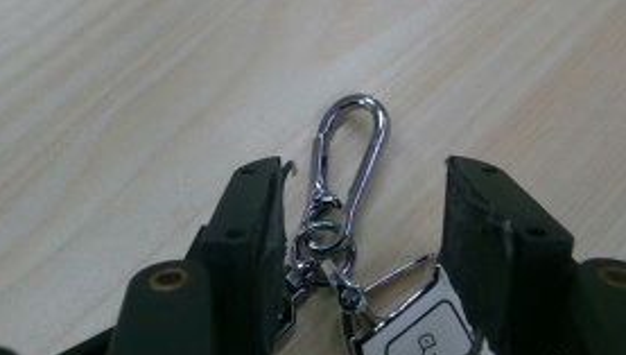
Q: What's the 3D distance the point at (222, 249) to the point at (523, 39) (centimetres)? Roughly is fine.
A: 12cm.
Q: Is the camera closer to the point at (77, 80) than to the point at (552, 351)?
A: No.
Q: Depth to the point at (44, 328), please. (in centimetres) Roughly is fine.
A: 13cm.
Q: Tell me the distance from the camera to the point at (622, 148). (in centimetres) Roughly is fine.
A: 14cm.
Q: How much farther away does the point at (233, 30) sit than the point at (222, 249) (centimetres)? Roughly is fine.
A: 8cm.
Q: Give me the range from the camera to the point at (523, 39). (in centimetres) Roughly is fine.
A: 15cm.
